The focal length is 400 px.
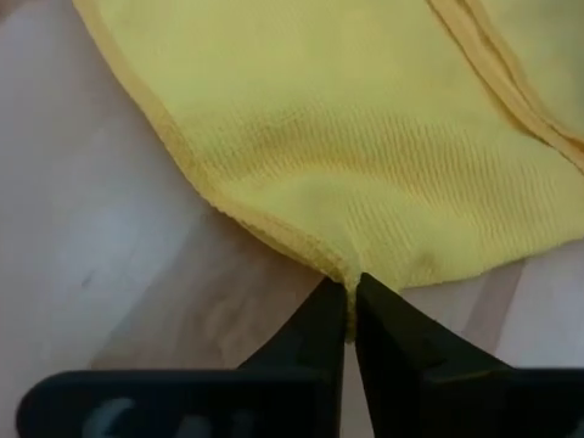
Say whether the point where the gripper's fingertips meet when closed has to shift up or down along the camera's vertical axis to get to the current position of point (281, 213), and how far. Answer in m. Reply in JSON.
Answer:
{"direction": "up", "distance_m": 0.022}

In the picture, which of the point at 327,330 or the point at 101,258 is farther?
the point at 101,258

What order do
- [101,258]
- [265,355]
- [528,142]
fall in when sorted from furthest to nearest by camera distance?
1. [528,142]
2. [101,258]
3. [265,355]

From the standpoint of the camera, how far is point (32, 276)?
11.2cm

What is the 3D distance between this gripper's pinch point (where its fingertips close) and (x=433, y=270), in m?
0.03

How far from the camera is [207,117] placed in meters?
0.12

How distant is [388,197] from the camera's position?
0.408 ft

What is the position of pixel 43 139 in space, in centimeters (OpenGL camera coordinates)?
(-7.5, 2.4, -12.2)

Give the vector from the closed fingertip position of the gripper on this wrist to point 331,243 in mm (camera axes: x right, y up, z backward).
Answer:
(-4, 13, -3)

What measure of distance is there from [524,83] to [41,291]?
17.6cm

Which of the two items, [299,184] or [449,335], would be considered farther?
[299,184]

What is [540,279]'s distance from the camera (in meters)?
0.14

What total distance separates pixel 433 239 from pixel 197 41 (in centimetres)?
10.0

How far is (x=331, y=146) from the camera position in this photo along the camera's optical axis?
0.13 m

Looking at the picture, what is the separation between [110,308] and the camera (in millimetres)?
113

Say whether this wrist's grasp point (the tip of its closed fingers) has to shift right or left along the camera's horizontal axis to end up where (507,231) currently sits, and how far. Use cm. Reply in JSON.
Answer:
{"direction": "right", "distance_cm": 5.9}

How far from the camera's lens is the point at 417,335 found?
0.222 ft

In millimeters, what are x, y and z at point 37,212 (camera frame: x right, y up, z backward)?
(-74, 2, -117)

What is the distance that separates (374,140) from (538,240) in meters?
0.07

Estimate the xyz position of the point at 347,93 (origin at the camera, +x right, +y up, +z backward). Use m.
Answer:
(0.019, 0.042, -0.131)

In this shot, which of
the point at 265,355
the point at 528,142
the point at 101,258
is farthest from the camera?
the point at 528,142

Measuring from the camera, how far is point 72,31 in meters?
0.13

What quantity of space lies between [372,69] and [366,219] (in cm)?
5.7

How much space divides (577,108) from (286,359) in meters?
0.15

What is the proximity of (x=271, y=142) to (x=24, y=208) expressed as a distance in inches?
2.92

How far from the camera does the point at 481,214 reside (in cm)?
13.0

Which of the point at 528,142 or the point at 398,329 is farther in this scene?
the point at 528,142
